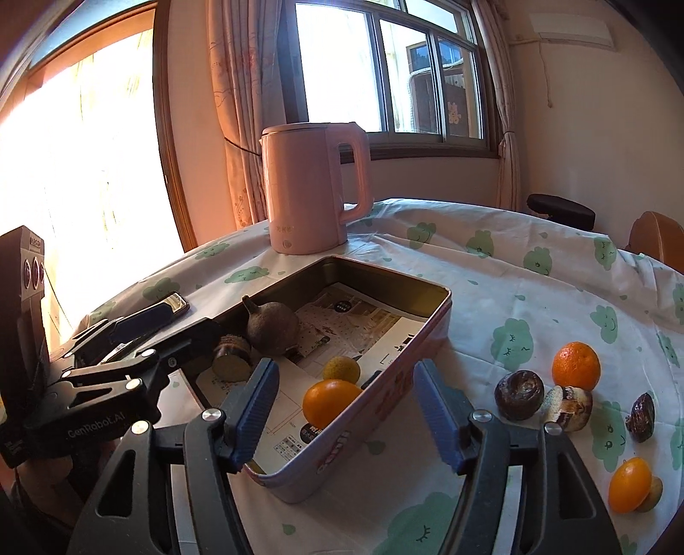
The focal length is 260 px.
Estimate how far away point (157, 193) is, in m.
0.805
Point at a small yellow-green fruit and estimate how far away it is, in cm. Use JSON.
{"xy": [340, 369], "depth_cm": 17.9}
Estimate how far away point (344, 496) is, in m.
0.119
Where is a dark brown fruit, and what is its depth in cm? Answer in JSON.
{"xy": [519, 393], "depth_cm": 13.8}
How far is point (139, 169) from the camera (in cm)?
71.4
